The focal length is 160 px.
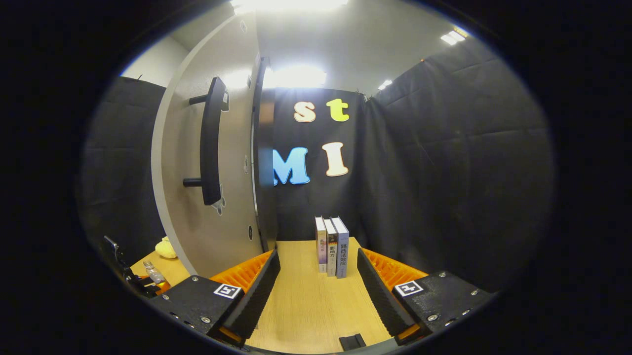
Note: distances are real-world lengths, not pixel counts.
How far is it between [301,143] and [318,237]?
0.841 m

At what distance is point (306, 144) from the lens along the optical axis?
1.153 metres

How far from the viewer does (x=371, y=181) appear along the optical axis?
109.2cm

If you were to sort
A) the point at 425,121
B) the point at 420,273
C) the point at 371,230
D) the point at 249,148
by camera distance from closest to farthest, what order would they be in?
the point at 420,273 < the point at 249,148 < the point at 425,121 < the point at 371,230

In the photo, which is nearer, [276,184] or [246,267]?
[246,267]

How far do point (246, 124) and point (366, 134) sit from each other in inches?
41.59

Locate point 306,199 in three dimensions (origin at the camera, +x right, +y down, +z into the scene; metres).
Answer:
(-0.072, 0.153, 1.108)

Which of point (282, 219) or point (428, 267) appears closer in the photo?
point (428, 267)

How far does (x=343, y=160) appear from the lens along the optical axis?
1177mm

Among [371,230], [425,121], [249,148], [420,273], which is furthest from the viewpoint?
[371,230]

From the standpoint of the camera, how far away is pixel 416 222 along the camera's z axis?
27.87 inches

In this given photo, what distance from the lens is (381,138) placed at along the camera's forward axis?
3.562 ft

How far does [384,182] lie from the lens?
3.419 ft

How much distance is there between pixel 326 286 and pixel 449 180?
70.6cm

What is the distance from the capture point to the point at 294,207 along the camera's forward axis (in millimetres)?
1093

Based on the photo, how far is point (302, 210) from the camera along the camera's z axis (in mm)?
1098

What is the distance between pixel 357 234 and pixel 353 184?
1.461ft

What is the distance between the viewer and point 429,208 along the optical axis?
0.640 meters

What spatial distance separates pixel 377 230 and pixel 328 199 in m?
0.440

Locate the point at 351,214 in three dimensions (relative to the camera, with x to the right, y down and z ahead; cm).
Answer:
(25.9, 28.3, 113.9)

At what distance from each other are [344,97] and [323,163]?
0.785 meters

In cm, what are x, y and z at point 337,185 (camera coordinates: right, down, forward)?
(15.6, 4.0, 114.6)

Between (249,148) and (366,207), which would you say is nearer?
(249,148)
